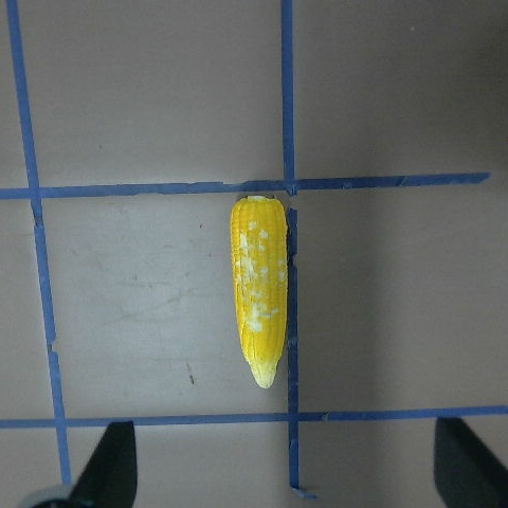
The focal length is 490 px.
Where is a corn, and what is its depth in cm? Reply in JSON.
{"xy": [257, 216], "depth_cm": 41.1}
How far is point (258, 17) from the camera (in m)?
0.422
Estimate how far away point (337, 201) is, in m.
0.456
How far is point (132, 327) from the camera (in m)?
0.483
